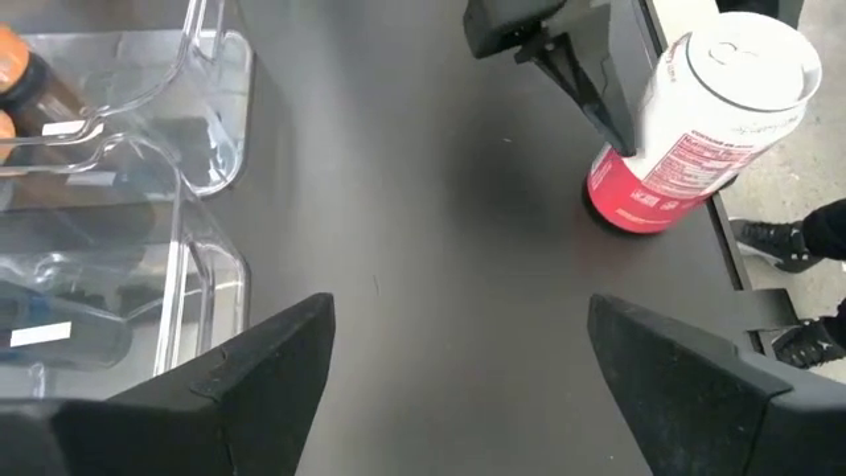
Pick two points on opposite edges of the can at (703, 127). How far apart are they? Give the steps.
Real size ≈ 6.5 cm
Endpoints: (656, 67), (738, 171)
Apparent size = √((738 - 656)² + (171 - 67)²) = 132 px
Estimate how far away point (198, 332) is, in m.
0.25
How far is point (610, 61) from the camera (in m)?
0.20
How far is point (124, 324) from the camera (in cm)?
25.4
